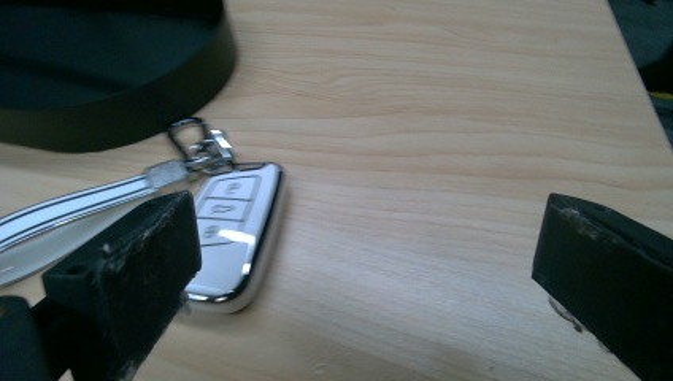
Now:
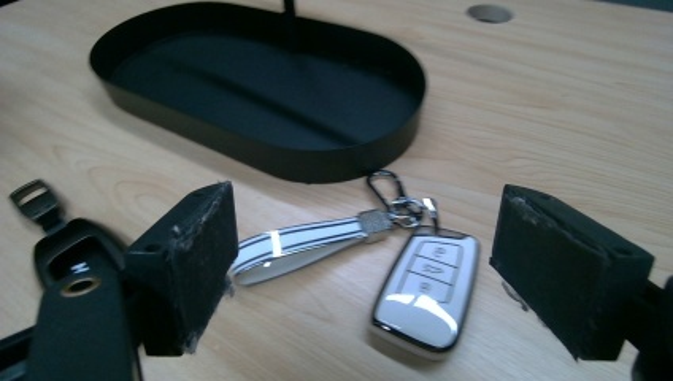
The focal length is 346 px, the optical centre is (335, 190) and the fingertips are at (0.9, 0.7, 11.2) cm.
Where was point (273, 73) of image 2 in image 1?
[67, 39]
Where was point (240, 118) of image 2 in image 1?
[19, 95]
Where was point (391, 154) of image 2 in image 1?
[196, 98]
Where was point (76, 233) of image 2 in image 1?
out of view
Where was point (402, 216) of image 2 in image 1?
[202, 161]
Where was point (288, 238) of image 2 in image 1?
[46, 213]
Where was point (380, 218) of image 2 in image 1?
[173, 169]
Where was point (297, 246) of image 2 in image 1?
[56, 220]
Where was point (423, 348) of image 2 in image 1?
[210, 302]
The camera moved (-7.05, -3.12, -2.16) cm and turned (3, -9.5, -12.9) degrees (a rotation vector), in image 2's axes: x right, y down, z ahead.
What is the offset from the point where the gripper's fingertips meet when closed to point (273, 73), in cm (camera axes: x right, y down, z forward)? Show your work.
Same point in image 1: (67, 39)
Lens distortion: small
With the camera's turn undone = (67, 39) rotated by (-3, 9.5, 12.9) degrees = (186, 30)
Parallax in x = 186 - 273 = -87 px
Pixels from centre = 186 - 335 = -149 px
Depth = (focal length × move right - pixels from centre × move ahead) / parallax = (346 × (-7.05) - (-149) × (-2.16)) / (-87) = (-2439.3 - 321.84) / (-87) = -2761.14 / (-87) = 31.7 cm
Right of the camera = (x - centre x) × depth / focal length = (273 - 335) × 31.7 / 346 = -5.7 cm
Down from the camera = (y - centre y) × depth / focal length = (73 - 190) × 31.7 / 346 = -10.7 cm
Offset = (right, down, depth) - fingertips = (-5.7, -10.7, 31.7) - (0.9, 0.7, 11.2) = (-6.6, -11.4, 20.5) cm
Would closing now pinch that exact spot? no
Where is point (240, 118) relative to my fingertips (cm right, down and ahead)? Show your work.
Same point in image 1: (19, 95)
Lens distortion: small
With the camera's turn undone = (19, 95) rotated by (-3, 9.5, 12.9) degrees = (137, 71)
Parallax in x = 137 - 240 = -103 px
Pixels from centre = 137 - 335 = -198 px
Depth = (focal length × move right - pixels from centre × move ahead) / parallax = (346 × (-7.05) - (-198) × (-2.16)) / (-103) = (-2439.3 - 427.68) / (-103) = -2866.98 / (-103) = 27.8 cm
Right of the camera = (x - centre x) × depth / focal length = (240 - 335) × 27.8 / 346 = -7.6 cm
Down from the camera = (y - centre y) × depth / focal length = (118 - 190) × 27.8 / 346 = -5.8 cm
Offset = (right, down, depth) - fingertips = (-7.6, -5.8, 27.8) - (0.9, 0.7, 11.2) = (-8.5, -6.5, 16.6) cm
Would closing now pinch that exact spot? no
